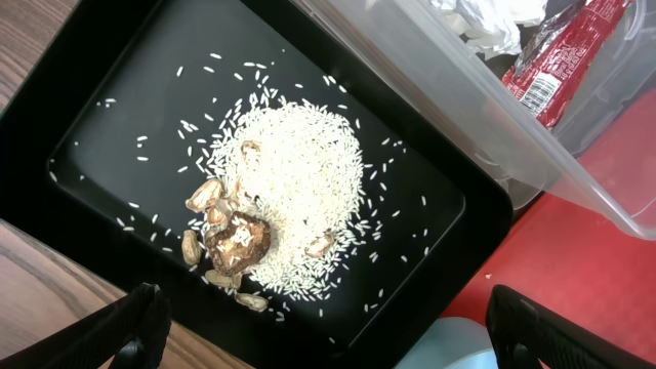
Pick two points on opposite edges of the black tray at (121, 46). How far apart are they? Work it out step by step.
Actual span: about 27.1 cm
Opposite edges: (47, 51), (455, 293)
Span in pixels = sqrt((455 - 47)^2 + (293 - 51)^2) = 474 px
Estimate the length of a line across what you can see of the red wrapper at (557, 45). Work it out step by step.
Actual span: about 4.1 cm
Opposite edges: (538, 34), (590, 65)
Span in pixels = sqrt((590 - 538)^2 + (65 - 34)^2) = 61 px
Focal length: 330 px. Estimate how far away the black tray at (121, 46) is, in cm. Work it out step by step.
Depth = focal length * actual span / span in pixels = 330 * 27.1 / 474 = 18.9 cm
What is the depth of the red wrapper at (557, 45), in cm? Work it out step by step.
Depth = focal length * actual span / span in pixels = 330 * 4.1 / 61 = 22.2 cm
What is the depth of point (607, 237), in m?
0.268
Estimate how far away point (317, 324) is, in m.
0.252
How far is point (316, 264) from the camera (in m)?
0.242
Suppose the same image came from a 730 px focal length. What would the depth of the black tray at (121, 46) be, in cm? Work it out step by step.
Depth = focal length * actual span / span in pixels = 730 * 27.1 / 474 = 41.7 cm
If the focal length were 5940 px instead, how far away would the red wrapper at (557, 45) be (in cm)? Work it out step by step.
Depth = focal length * actual span / span in pixels = 5940 * 4.1 / 61 = 399.2 cm
